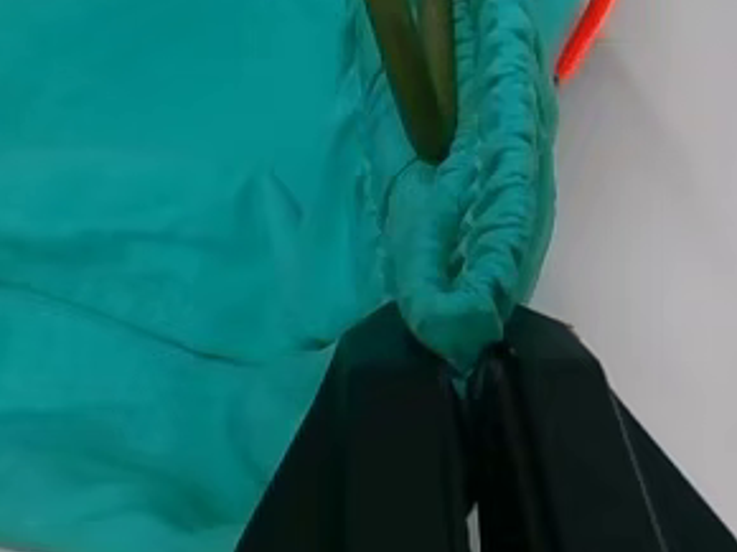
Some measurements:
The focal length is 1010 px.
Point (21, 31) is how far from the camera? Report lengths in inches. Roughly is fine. ~8 inches
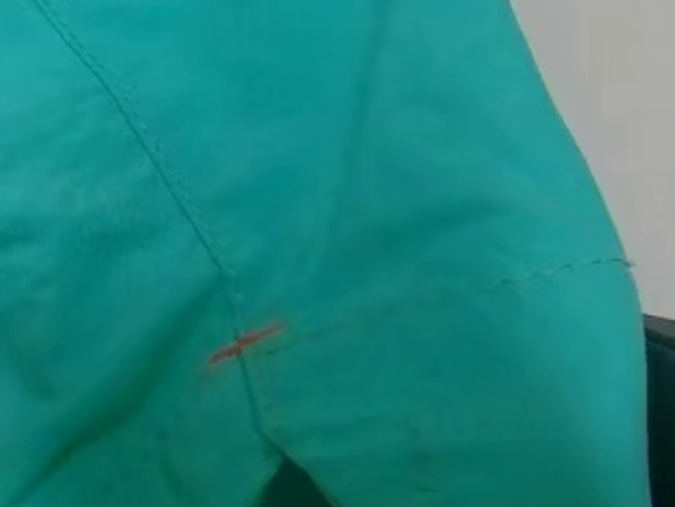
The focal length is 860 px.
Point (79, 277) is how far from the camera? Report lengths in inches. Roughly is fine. ~4 inches
